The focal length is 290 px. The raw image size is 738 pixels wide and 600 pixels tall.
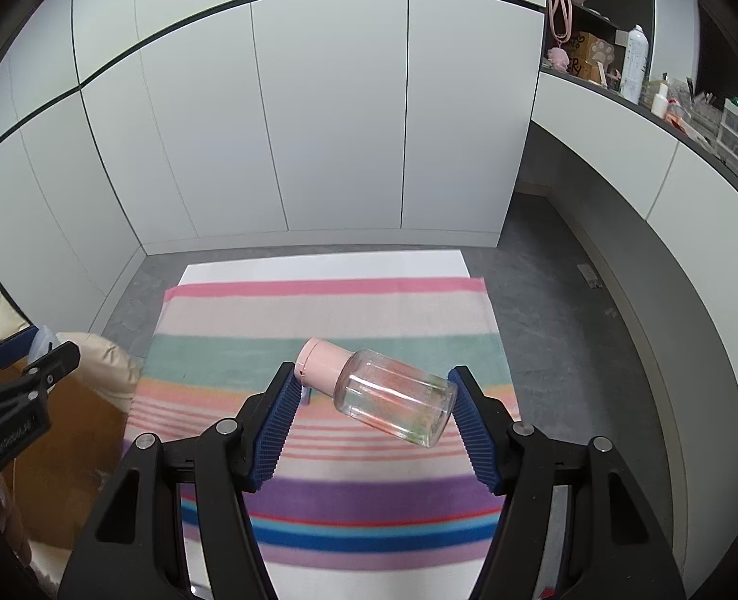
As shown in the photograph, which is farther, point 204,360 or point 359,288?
point 359,288

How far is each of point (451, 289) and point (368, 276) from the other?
13.8cm

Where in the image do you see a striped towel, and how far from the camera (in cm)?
[323,475], 28.8 cm

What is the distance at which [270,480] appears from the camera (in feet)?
0.918

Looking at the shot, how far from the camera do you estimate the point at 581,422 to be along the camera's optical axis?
2.296ft

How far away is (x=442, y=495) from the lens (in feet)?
0.880

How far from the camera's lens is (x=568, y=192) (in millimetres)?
1316

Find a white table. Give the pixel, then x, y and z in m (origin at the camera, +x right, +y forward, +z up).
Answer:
[323, 268], at (-0.078, 0.496, 0.054)

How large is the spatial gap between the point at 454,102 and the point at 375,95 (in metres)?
0.254

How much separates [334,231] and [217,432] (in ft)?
3.813

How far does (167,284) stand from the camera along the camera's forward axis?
1126 mm

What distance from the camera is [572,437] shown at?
674 millimetres

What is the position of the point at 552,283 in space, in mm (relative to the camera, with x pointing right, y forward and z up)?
(777, 1077, 69)

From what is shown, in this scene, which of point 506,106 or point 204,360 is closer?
point 204,360

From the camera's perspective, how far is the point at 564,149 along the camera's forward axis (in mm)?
1275

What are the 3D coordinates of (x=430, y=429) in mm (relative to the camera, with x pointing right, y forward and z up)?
(22, 95, -45)

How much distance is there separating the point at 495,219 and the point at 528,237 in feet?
1.014

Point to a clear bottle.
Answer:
(399, 399)

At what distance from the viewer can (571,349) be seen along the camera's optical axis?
34.33 inches

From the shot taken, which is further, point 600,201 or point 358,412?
point 600,201
